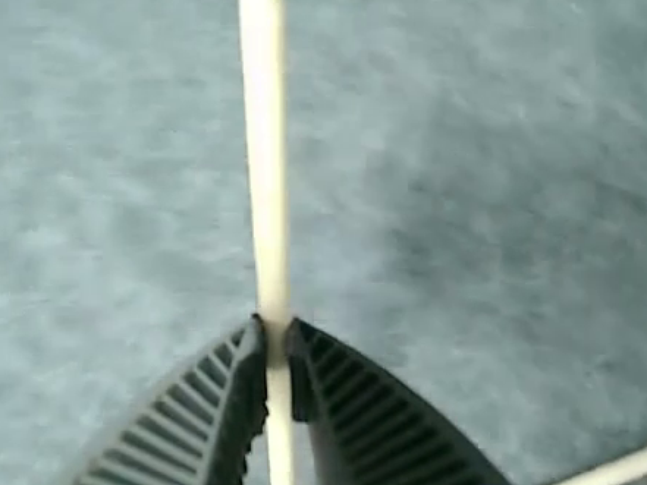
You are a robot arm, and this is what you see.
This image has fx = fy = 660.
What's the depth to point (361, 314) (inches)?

Close to 7.4 in.

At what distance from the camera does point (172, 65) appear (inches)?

I'd estimate 7.7 in.

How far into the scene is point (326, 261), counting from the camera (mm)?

Roughly 190 mm.

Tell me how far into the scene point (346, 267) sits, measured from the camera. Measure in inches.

About 7.5 in from the camera.

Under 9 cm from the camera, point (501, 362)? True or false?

false

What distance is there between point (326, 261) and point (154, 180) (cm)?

Straight line: 5.6 cm.

